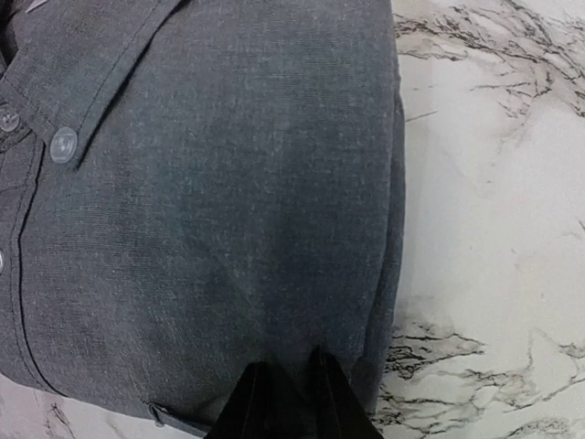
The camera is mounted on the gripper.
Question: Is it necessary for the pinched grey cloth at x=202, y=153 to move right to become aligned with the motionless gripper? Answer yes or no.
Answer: Yes

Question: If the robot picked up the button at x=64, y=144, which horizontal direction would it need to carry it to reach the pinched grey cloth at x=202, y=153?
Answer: Right

